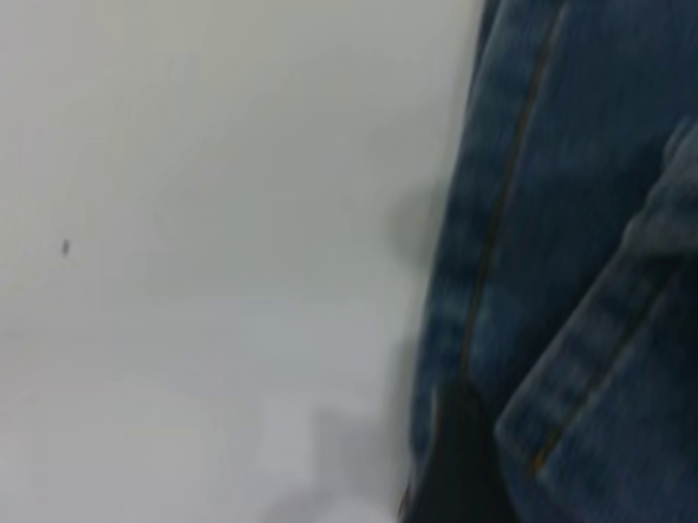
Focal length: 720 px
### Pixel (357, 366) — depth?
203 millimetres

### Work out how far pixel (312, 462) is from pixel (220, 494).
29 millimetres

### What's the z-distance of pixel (321, 226) from the camera?
210 millimetres

### What distance is pixel (337, 452) from the camera at?
202 millimetres

